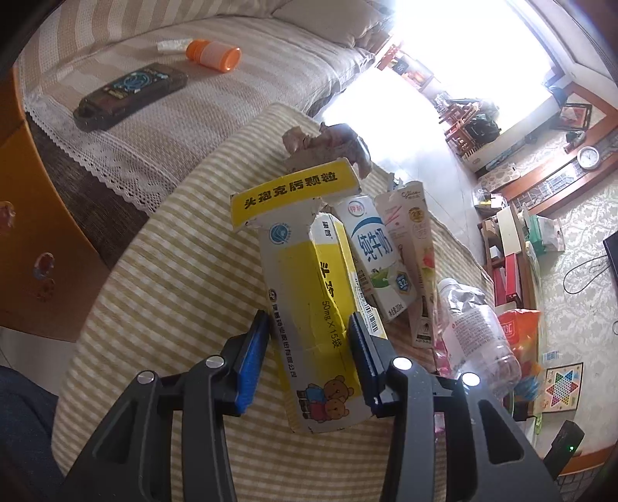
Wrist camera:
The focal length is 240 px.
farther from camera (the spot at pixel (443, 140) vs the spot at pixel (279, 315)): the spot at pixel (443, 140)
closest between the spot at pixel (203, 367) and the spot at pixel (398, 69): the spot at pixel (203, 367)
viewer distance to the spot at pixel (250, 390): 8cm
